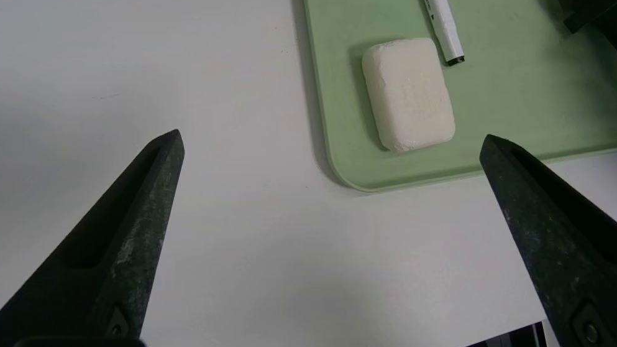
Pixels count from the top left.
Does the green tray at pixel [545, 88] or the white soap bar at pixel [401, 66] sit farther from the camera?
Answer:
The green tray.
How wide do my fingers need to spread to hold the white soap bar at pixel [401, 66] in inches?
Answer:
2.4 inches.
how far away is the white soap bar at pixel [401, 66] from the green tray at pixel [545, 88]
(Unit: inches)
Answer:
7.0 inches.
